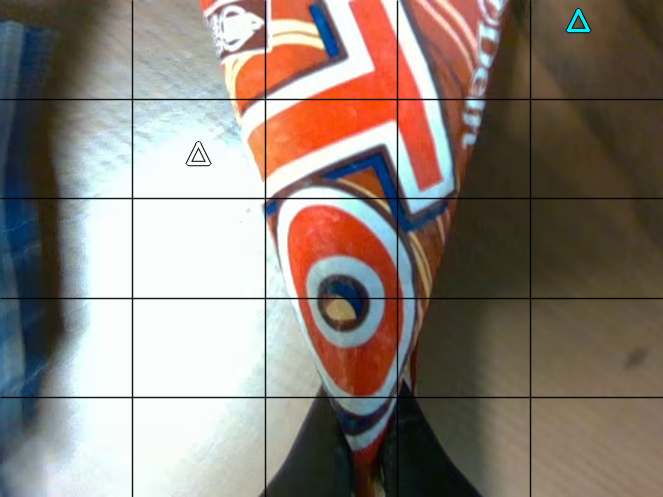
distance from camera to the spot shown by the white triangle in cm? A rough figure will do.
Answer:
10 cm.
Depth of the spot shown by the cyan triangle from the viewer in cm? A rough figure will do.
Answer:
8 cm.
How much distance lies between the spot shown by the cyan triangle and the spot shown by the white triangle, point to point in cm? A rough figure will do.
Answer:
8 cm.
